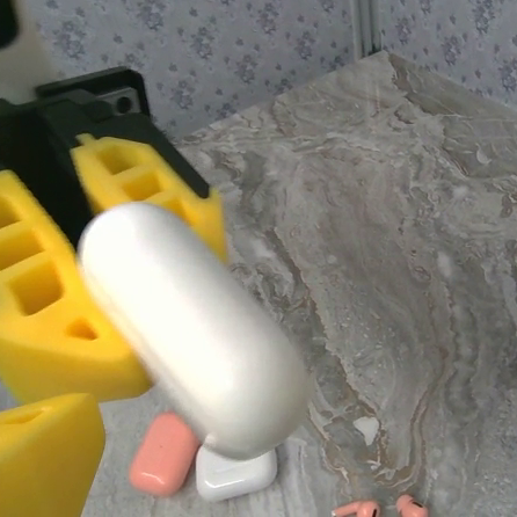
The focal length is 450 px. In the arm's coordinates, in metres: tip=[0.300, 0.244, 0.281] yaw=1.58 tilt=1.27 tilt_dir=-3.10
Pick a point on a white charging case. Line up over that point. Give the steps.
White charging case: at (232, 374)
Going straight down, the gripper lands at: (323, 410)
Gap right in the image ≈ -0.014 m
Gap up in the image ≈ -0.003 m
Image right, in the arm's axes = (cos(yaw), sin(yaw)) = (cos(1.58), sin(1.58)) = (-0.009, 1.000)
Image up, in the arm's axes = (-sin(yaw), cos(yaw)) = (-1.000, -0.009)
Move = gap right · image right + gap up · image up = -0.014 · (-0.009, 1.000) + (-0.003) · (-1.000, -0.009) = (0.003, -0.014) m
New position = tip + move = (0.300, 0.244) + (0.003, -0.014) = (0.303, 0.230) m
Distance to move = √(0.003² + (-0.014)²) = 0.014 m
Lined up before the move (within 0.02 m)? 0.014 < 0.02, so yes
